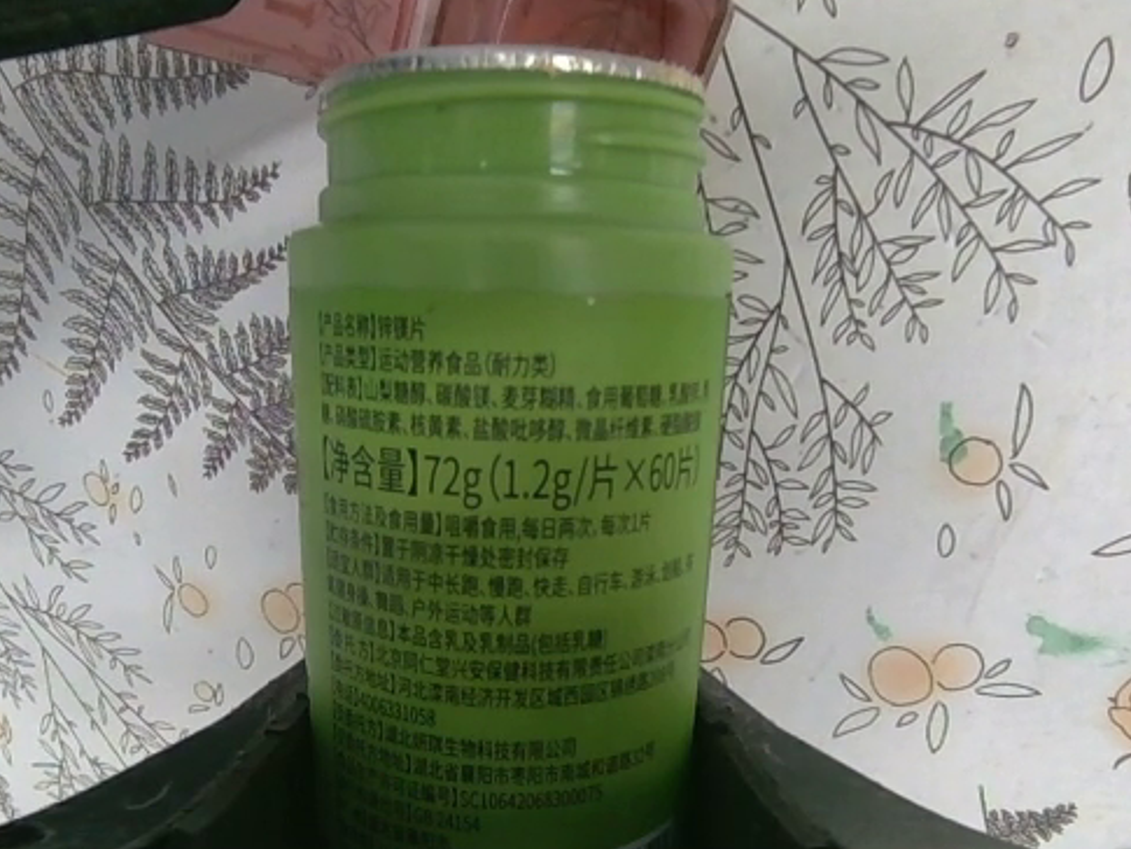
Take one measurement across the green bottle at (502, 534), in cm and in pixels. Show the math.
True span ≈ 4.4 cm
Endpoints: (304, 534), (707, 534)
Span in the image = 707 - 304 = 403 px
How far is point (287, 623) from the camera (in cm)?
21.1
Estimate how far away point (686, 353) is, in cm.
8.9
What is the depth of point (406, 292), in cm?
8.2
